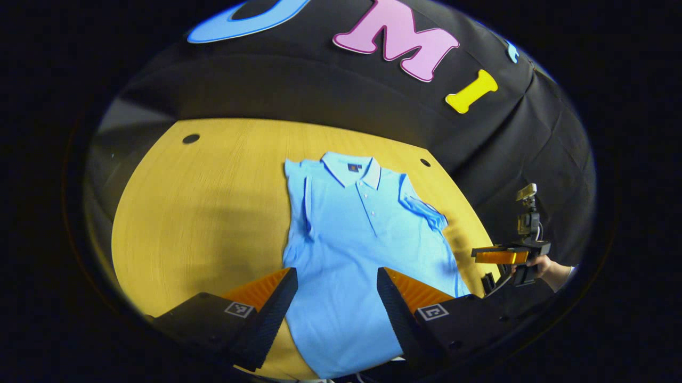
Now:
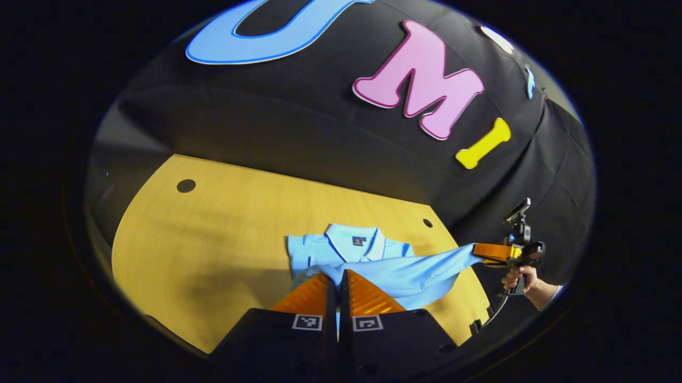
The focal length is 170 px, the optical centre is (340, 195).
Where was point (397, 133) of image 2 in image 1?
[380, 74]
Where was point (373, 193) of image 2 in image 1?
[368, 134]
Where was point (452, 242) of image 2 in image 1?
[451, 182]
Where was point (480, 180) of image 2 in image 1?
[474, 126]
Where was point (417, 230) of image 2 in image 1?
[415, 167]
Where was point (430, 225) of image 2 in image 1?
[428, 165]
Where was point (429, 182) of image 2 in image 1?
[421, 123]
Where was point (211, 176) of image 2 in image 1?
[214, 128]
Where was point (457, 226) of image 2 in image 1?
[457, 173]
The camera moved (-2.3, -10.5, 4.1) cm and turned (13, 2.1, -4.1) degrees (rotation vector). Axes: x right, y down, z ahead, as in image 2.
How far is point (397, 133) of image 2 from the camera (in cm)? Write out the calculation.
In image 1: (380, 74)
Lens distortion: too large to triangulate
Depth by eye ≈ 38.2 cm
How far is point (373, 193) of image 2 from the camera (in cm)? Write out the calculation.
In image 1: (368, 134)
Lens distortion: too large to triangulate
Depth by eye ≈ 60.2 cm
